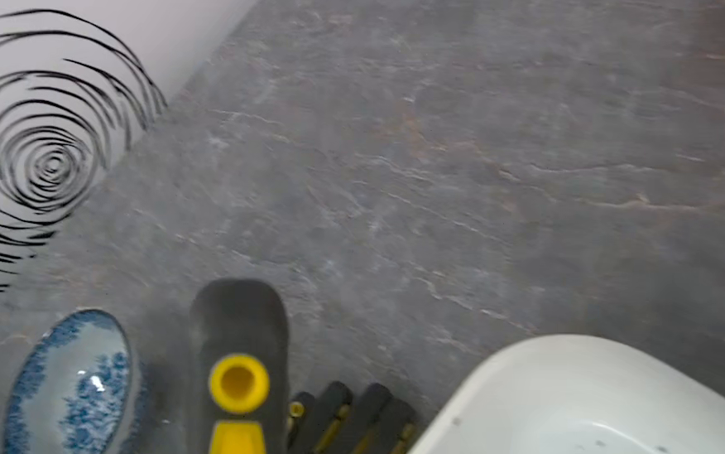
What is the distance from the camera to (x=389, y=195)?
40.1cm

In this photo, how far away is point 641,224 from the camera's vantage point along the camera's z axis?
0.34 m

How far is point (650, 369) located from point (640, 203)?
125 millimetres

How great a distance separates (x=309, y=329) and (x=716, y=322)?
0.682ft

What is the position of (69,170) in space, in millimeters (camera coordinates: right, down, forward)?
(-337, -60, 580)

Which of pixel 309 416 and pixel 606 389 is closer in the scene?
pixel 606 389

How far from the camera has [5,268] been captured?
22.78 inches

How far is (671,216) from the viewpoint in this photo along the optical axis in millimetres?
332

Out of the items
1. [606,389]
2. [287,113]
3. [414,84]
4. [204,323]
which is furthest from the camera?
[287,113]

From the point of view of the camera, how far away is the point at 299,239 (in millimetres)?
413

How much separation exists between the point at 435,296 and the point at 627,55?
184 millimetres

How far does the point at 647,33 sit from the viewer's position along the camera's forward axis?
0.39 metres

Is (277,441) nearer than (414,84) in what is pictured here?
Yes

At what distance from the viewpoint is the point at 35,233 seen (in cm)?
58.5

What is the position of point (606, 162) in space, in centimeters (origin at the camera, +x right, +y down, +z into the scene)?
(13.3, -3.6, 35.7)

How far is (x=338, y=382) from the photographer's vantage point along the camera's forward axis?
1.094ft

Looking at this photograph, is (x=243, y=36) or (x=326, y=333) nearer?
(x=326, y=333)

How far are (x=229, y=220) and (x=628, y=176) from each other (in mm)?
272

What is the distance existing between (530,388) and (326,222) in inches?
6.94

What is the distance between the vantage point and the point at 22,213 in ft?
1.85

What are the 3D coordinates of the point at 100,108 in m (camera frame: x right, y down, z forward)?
(-0.297, -0.124, 0.575)

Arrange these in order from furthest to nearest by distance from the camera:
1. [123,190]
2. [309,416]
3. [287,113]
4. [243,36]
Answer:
1. [243,36]
2. [123,190]
3. [287,113]
4. [309,416]

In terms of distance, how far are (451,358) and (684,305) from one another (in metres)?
0.11
